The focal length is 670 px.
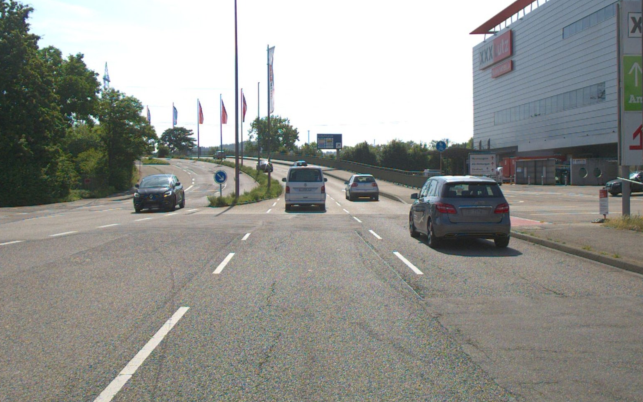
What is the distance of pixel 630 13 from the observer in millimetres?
17859

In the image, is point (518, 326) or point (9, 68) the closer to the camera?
point (518, 326)

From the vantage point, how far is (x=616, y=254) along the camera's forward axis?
12045 millimetres

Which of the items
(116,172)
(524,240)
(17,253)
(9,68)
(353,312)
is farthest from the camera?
(116,172)

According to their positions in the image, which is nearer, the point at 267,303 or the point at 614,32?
the point at 267,303

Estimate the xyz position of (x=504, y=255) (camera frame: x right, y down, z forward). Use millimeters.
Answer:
(3517, 996, 12792)

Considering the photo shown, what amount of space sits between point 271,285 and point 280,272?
4.16ft

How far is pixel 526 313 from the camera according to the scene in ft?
24.2

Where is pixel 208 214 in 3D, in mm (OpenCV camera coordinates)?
(-4296, 501, 25488)

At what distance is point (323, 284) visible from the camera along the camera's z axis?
31.1ft

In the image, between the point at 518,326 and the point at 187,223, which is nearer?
the point at 518,326

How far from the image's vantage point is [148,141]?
7026cm

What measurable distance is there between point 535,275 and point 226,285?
4.76 metres

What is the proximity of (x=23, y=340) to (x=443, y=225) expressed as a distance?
968 cm

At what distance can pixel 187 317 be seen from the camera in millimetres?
7180

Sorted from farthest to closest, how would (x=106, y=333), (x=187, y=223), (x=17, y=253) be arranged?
(x=187, y=223) → (x=17, y=253) → (x=106, y=333)

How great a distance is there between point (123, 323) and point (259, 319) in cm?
137

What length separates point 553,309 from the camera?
7.56 meters

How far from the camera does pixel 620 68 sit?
17.9m

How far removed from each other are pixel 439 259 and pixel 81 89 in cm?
5449

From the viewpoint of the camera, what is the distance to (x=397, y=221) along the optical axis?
22131mm

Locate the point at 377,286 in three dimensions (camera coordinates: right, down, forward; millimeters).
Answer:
(778, 1141, 9339)

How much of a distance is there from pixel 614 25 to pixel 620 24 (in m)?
0.29
